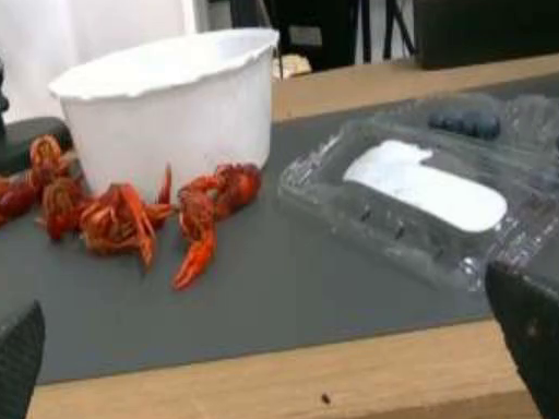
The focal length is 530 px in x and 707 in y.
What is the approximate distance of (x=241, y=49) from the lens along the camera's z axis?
0.596 m

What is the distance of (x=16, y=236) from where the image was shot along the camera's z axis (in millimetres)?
472

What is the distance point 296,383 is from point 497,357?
0.098 meters

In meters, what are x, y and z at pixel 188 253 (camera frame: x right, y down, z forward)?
(-0.064, 0.024, 0.369)

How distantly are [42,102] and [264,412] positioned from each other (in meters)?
0.734

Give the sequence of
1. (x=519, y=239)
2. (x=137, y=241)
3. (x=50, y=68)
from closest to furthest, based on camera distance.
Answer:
(x=519, y=239)
(x=137, y=241)
(x=50, y=68)

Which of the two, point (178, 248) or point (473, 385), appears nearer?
point (473, 385)

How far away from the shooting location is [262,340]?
0.987 ft

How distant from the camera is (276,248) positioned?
392 mm

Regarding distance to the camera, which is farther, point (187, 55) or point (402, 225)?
point (187, 55)

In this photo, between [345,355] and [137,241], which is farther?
[137,241]

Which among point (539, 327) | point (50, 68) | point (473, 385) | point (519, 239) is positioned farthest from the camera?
point (50, 68)

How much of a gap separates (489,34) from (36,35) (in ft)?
2.188

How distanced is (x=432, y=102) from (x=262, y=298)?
28.4 cm

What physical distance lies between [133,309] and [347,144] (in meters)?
0.227

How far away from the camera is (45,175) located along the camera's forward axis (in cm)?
53.5

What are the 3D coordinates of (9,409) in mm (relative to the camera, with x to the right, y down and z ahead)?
(-50, 28, 93)

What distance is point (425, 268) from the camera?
1.101 feet

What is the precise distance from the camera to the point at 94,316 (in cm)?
34.2

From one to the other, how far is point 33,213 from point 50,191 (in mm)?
63

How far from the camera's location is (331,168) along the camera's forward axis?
46.2 cm

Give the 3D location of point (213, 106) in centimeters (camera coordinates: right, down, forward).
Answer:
(-5.6, -6.3, 44.3)

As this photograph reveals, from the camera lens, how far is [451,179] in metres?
0.378
